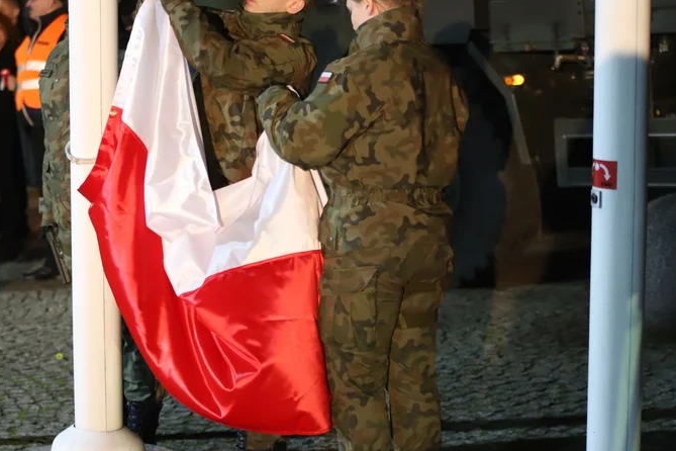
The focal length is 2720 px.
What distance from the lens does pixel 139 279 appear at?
8.58 metres

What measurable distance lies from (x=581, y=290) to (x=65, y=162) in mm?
7113

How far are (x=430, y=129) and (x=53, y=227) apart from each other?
2681mm

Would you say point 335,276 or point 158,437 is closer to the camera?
point 335,276

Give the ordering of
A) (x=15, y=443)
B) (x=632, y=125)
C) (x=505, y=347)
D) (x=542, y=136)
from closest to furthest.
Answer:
1. (x=632, y=125)
2. (x=15, y=443)
3. (x=505, y=347)
4. (x=542, y=136)

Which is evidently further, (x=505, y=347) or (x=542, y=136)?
(x=542, y=136)

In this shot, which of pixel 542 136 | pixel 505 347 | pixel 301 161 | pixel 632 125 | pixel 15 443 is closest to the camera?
pixel 632 125

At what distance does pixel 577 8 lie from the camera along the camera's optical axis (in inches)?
654

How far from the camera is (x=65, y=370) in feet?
42.6

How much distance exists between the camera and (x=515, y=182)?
17.2m

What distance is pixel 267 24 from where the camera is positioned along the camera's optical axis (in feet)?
29.5

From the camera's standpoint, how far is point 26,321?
1528cm

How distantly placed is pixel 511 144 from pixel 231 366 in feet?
28.9

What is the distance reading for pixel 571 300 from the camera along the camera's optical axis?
53.1 ft

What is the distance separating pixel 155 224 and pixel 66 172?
59.7 inches

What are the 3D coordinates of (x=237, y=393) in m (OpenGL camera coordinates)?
(-0.31, -0.52, -8.45)

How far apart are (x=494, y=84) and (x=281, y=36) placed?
326 inches

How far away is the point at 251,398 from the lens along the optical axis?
8.45 meters

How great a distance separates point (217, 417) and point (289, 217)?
0.66 meters

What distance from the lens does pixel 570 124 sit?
16313 millimetres

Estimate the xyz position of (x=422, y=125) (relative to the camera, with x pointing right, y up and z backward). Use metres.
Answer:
(0.26, 0.30, -8.19)

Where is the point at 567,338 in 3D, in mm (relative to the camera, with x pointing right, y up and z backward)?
(1200, -590, -14241)
